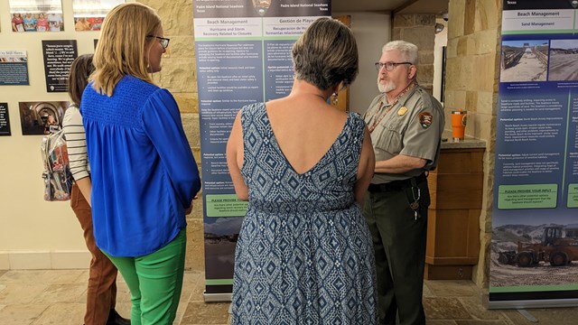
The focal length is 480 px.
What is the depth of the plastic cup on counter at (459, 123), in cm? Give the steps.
Endpoints: (459, 109), (459, 140)
True size ≈ 21.9 cm
Size in the image = 140 − 109 = 31 px
Depth = focal length × true size / size in the image = 480 × 21.9 / 31 = 339.1 cm
